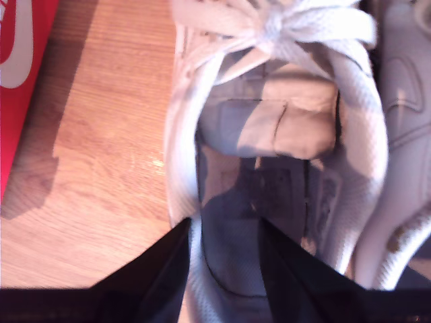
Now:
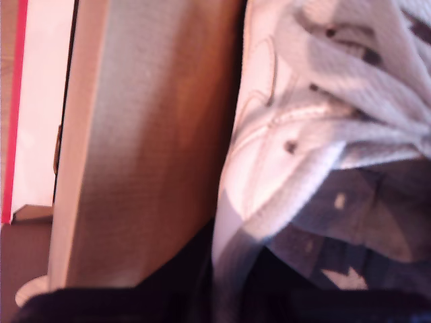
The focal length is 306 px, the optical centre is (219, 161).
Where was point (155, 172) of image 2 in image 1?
out of view
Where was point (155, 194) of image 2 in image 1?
out of view
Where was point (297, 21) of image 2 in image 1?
out of view
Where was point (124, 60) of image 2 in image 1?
out of view
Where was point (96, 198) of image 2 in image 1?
out of view
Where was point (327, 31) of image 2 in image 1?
out of view
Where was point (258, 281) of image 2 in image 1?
on the gripper
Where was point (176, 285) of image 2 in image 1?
on the gripper
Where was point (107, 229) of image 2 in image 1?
out of view
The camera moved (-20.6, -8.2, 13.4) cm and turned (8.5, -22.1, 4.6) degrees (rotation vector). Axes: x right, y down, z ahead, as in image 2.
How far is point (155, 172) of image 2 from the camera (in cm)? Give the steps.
Match in image 1: out of view, so can't triangulate
Depth ≈ 12.5 cm
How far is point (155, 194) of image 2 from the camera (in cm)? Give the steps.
Match in image 1: out of view, so can't triangulate
Depth ≈ 12.7 cm
